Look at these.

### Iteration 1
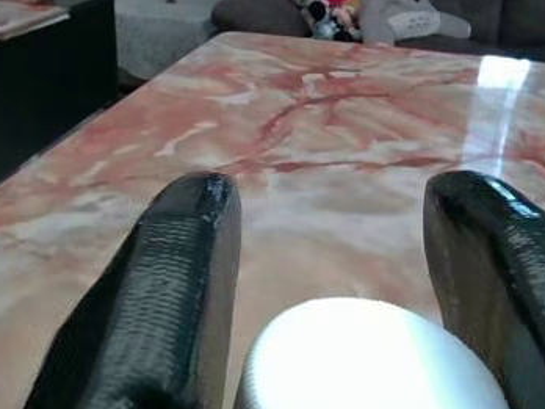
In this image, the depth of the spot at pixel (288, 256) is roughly 33.7 centimeters.
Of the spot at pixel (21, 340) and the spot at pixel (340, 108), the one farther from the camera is the spot at pixel (340, 108).
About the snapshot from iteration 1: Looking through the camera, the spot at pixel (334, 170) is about 43.3 centimeters away.

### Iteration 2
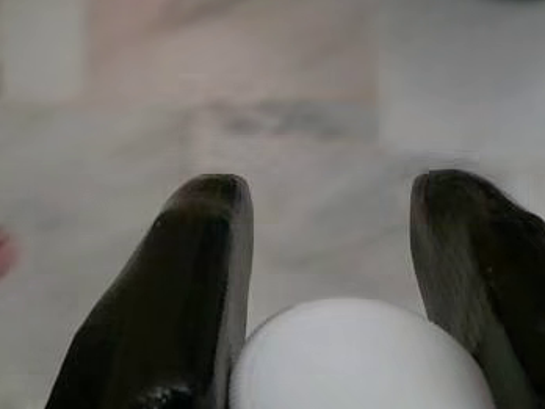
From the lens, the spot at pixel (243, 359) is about 6.9 centimeters away.
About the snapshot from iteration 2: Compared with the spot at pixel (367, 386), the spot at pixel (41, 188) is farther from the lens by 68.2 centimeters.

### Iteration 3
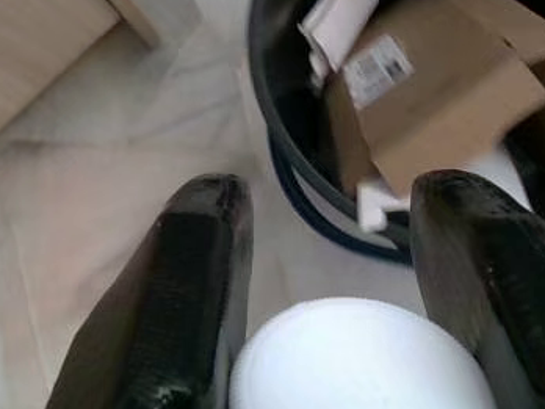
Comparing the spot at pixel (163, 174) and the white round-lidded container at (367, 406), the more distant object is the spot at pixel (163, 174).
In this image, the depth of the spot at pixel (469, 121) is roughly 38.1 centimeters.
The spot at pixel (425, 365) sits 6.9 centimeters from the camera.

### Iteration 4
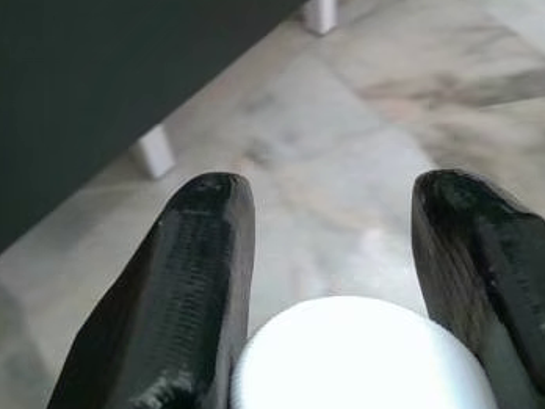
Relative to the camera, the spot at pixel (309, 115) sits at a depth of 98.3 centimeters.
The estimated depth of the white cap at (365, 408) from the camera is 6.4 centimeters.
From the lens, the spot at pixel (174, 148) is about 95.9 centimeters away.

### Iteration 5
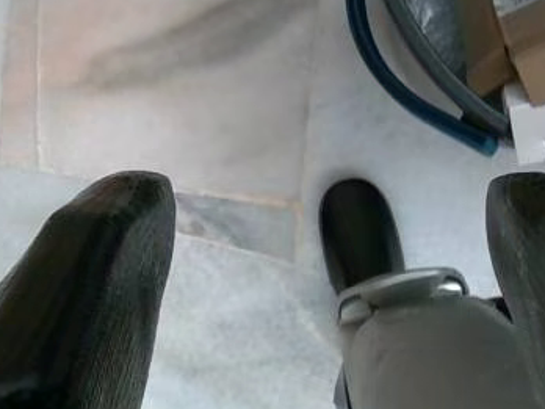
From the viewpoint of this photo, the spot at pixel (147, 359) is 9.3 centimeters away.
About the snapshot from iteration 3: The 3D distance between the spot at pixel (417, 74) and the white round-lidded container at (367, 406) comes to 40.6 centimeters.
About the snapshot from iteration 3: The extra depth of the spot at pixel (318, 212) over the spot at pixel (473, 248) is 38.7 centimeters.
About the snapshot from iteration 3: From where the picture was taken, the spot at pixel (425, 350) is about 7.0 centimeters away.
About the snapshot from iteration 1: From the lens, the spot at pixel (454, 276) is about 8.6 centimeters away.
